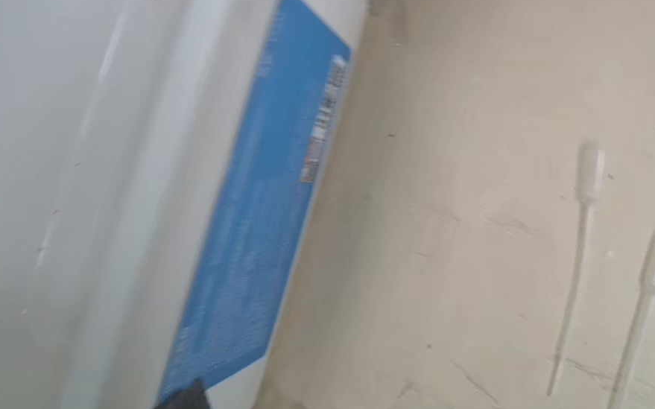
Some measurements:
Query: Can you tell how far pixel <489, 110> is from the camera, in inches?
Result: 11.8 inches
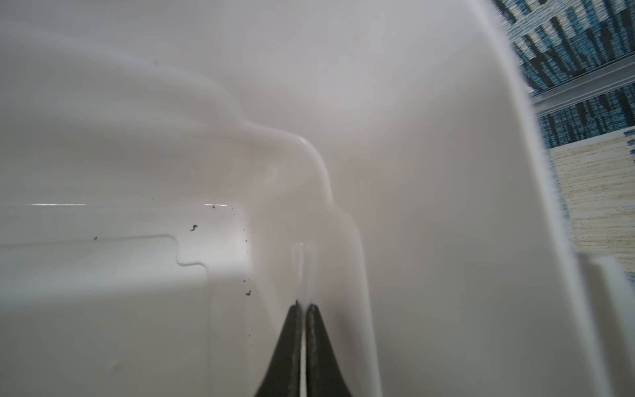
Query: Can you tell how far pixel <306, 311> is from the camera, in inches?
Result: 3.4 inches
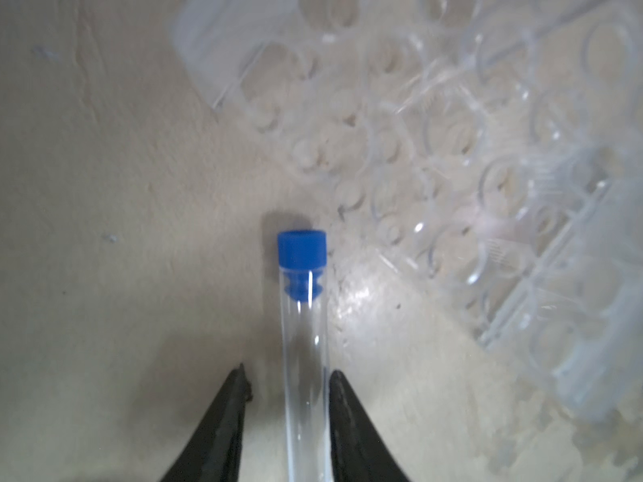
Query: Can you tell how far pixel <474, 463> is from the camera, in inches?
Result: 4.9 inches
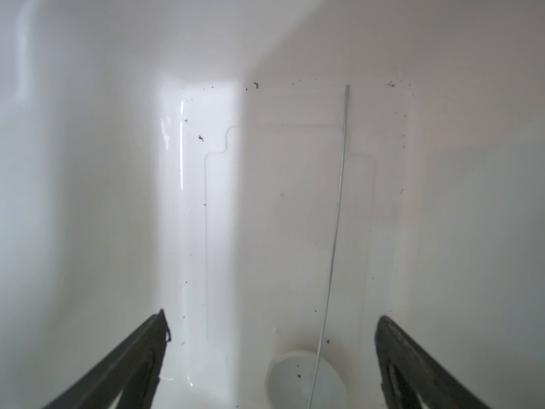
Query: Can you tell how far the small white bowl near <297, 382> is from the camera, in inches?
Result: 8.2 inches
